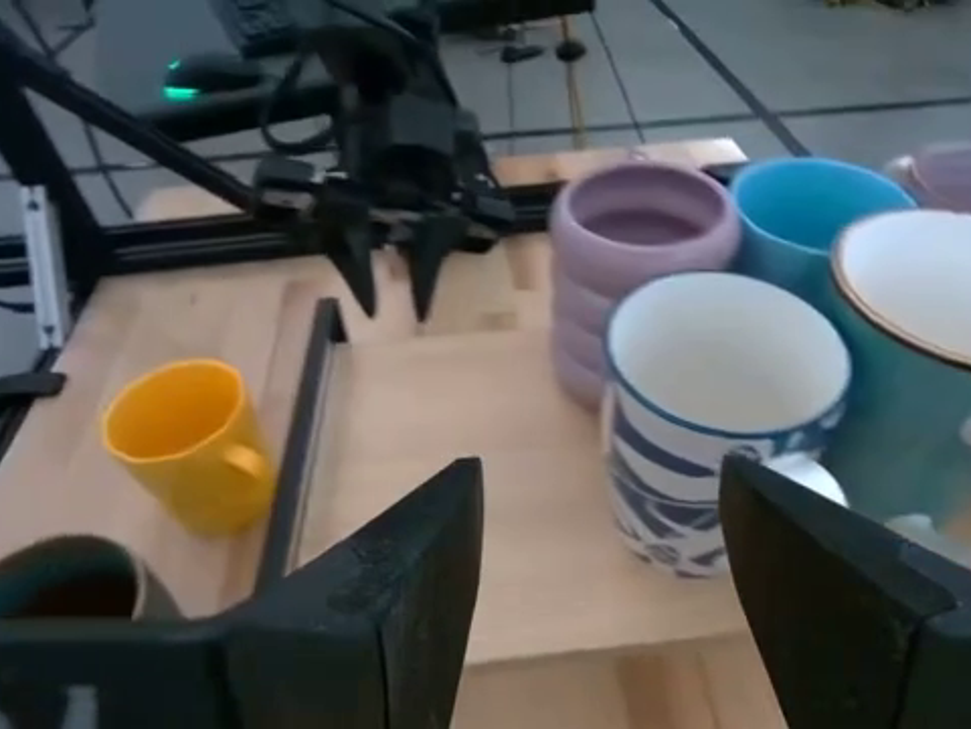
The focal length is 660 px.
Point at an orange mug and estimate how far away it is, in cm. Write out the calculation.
Pixel: (181, 432)
Endpoints: (158, 368), (218, 536)
Size in pixels = sqrt((218 - 158)^2 + (536 - 368)^2) = 178 px
Physical size ≈ 12.2 cm
Distance = focal length * physical size / size in pixels = 660 * 12.2 / 178 = 45.2 cm
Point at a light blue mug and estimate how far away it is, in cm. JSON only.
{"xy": [806, 195], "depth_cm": 34.2}
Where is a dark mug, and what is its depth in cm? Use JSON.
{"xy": [69, 578], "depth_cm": 34.5}
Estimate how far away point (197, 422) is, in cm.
45.9
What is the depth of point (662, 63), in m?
3.154
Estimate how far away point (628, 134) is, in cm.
266.4
